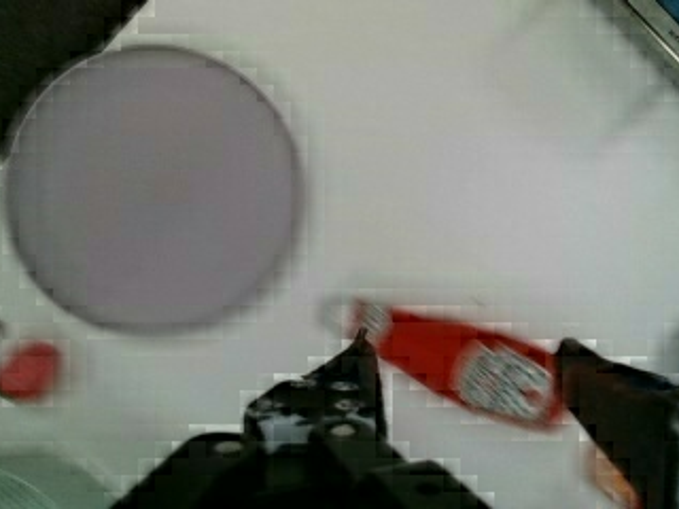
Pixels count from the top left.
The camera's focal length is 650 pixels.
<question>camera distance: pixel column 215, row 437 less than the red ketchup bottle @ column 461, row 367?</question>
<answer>Yes</answer>
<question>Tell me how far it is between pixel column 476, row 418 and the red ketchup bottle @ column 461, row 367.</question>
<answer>I get 68 mm.</answer>
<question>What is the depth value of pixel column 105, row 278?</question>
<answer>The depth is 543 mm.</answer>
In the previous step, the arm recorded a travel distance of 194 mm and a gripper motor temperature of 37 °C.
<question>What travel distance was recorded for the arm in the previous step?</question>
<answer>The recorded travel distance was 194 mm.</answer>
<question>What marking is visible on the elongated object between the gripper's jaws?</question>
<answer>A pale, rounded patch with dark markings</answer>
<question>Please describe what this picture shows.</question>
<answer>A black gripper is positioned around a red, tube-like item with a pale patch on a white surface, with a large round grey disc and a few partly visible objects nearby.</answer>
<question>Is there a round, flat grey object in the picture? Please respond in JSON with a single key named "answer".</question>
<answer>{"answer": "yes"}</answer>
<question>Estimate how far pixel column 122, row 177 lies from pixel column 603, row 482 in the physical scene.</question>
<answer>approx 488 mm</answer>
